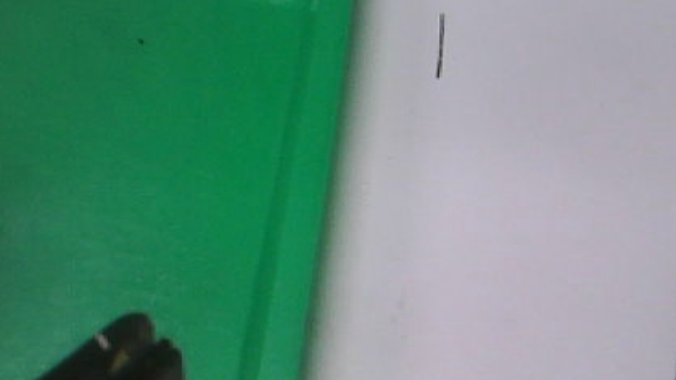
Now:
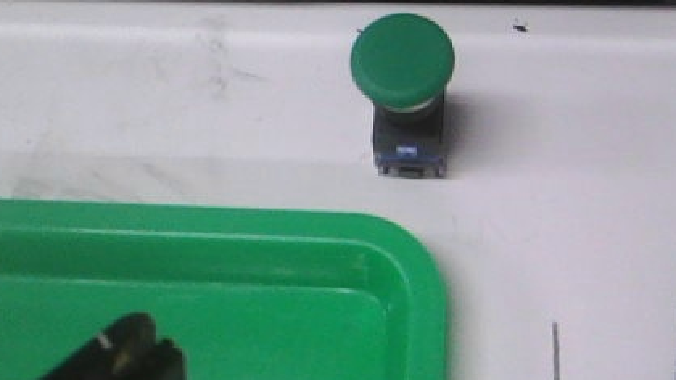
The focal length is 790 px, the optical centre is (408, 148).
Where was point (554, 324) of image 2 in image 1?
[442, 15]
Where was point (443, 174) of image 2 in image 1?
out of view
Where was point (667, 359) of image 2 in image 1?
[528, 45]
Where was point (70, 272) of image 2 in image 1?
out of view
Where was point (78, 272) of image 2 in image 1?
out of view
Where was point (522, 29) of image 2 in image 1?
out of view
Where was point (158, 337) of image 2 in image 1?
on the gripper
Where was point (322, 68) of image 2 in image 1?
out of view
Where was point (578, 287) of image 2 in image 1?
out of view
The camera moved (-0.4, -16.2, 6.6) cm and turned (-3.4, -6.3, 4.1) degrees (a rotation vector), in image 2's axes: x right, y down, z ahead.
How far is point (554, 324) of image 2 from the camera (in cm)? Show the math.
In image 1: (442, 15)
Lens distortion: small
With the camera's turn undone = (442, 15) rotated by (3.4, 6.3, -4.1) degrees = (519, -41)
Shift in y = -41 − 324 = -365 px
Pixels from centre = -41 − 148 = -189 px
Depth = (focal length × move down − pixels from centre × move ahead) ÷ shift = (790 × (-16.2) − (-189) × 6.6) ÷ (-365) = (-12798 − (-1247.4)) ÷ (-365) = -11550.6 ÷ (-365) = 31.6 cm
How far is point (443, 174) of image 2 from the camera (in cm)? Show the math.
In image 1: out of view, so can't triangulate
Estimated depth ≈ 34.6 cm
